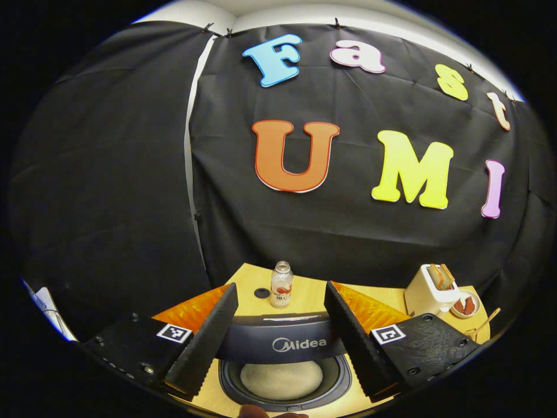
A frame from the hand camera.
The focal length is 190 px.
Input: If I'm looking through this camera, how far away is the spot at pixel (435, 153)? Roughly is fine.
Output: about 47 cm
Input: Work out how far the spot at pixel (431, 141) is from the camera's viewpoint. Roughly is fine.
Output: about 46 cm
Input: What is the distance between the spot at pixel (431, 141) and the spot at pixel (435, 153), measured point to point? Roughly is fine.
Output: about 5 cm
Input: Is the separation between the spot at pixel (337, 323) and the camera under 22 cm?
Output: yes
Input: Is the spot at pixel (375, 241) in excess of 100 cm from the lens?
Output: no
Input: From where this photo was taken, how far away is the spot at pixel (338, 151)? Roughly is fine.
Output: about 59 cm
